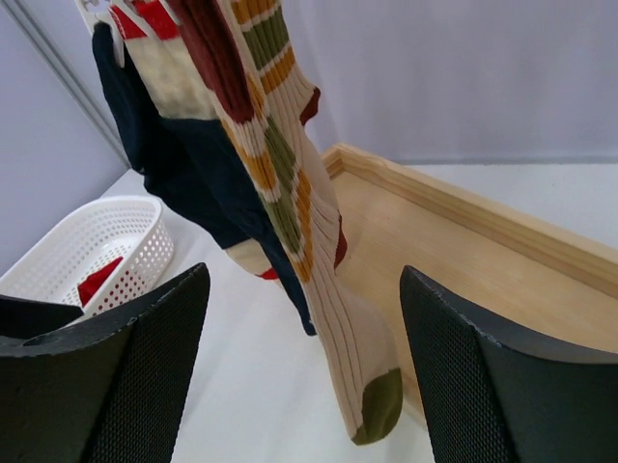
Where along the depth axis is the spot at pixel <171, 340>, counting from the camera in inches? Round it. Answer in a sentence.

The estimated depth of the spot at pixel <171, 340> from the camera is 4 inches.

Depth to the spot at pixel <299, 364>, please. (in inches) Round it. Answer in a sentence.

The scene depth at the spot at pixel <299, 364> is 16 inches.

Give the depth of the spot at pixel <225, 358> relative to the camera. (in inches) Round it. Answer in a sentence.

The image puts the spot at pixel <225, 358> at a depth of 18 inches.

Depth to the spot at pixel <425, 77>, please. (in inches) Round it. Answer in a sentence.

The distance from the camera to the spot at pixel <425, 77> is 21 inches.

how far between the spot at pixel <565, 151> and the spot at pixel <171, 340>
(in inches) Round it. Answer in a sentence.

From the spot at pixel <565, 151> to the spot at pixel <171, 340> it is 23 inches.

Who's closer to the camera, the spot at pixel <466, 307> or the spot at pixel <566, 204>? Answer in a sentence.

Between the spot at pixel <566, 204> and the spot at pixel <466, 307>, the nearer to the camera turns out to be the spot at pixel <466, 307>.

